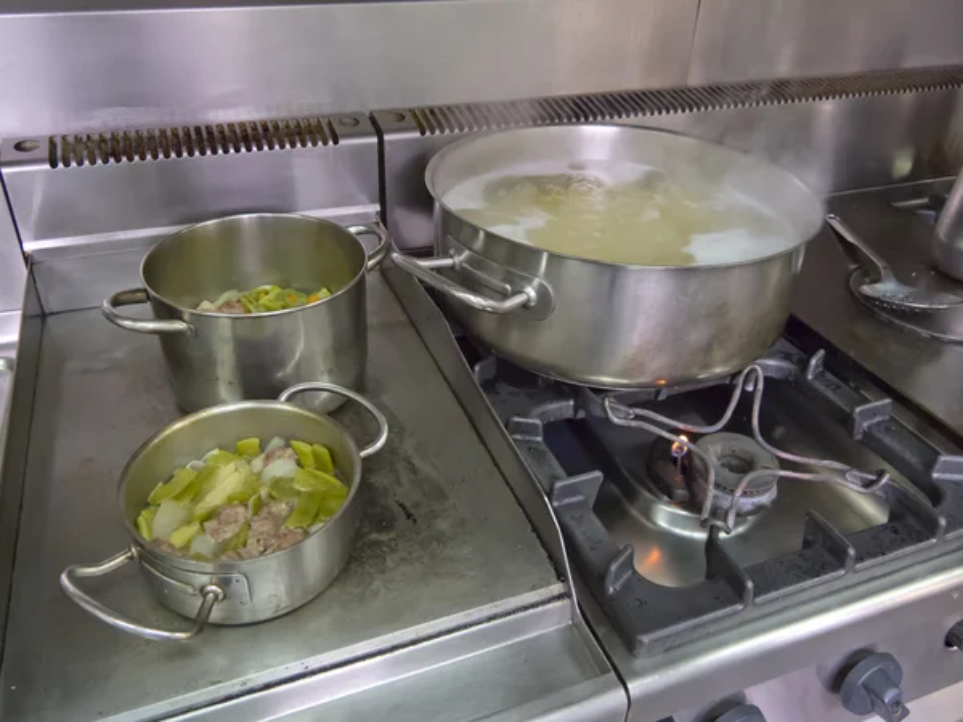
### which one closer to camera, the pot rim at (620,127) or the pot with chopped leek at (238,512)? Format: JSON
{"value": "pot with chopped leek"}

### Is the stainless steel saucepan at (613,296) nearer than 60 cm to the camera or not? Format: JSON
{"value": false}

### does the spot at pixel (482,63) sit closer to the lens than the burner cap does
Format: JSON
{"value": false}

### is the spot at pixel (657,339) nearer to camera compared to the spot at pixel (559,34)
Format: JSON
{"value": true}

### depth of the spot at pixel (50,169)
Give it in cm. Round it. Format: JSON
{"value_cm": 146}

